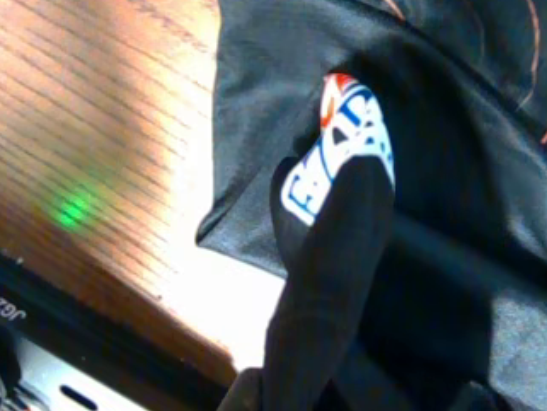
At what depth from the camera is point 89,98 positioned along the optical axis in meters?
0.171

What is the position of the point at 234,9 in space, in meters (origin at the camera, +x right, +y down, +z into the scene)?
(-0.010, -0.051, 0.144)

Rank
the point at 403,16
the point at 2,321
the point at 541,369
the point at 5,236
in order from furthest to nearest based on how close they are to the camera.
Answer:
1. the point at 5,236
2. the point at 2,321
3. the point at 541,369
4. the point at 403,16

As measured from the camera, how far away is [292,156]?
0.155 meters

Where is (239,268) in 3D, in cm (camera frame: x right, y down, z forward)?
(-1.1, 2.1, 18.4)

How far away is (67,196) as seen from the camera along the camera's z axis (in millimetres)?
193

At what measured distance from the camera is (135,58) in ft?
0.524

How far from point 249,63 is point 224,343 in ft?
0.341

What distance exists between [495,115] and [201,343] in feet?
0.429

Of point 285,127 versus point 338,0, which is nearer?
point 338,0

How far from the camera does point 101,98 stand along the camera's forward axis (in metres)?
0.170

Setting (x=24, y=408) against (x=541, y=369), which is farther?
(x=24, y=408)

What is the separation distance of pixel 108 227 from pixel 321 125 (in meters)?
0.088

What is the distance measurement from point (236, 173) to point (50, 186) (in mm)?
72

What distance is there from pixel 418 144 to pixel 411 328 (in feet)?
0.183

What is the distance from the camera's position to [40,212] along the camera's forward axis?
0.659ft

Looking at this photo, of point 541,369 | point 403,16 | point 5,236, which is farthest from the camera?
point 5,236

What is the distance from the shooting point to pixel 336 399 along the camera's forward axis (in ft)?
0.262

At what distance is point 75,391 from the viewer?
194 millimetres

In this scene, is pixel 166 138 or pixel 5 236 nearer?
pixel 166 138

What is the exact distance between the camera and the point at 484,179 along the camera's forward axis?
144 millimetres

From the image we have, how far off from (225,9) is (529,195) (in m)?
0.092

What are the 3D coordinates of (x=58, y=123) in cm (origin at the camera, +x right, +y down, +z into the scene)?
(-6.9, -2.7, 17.9)
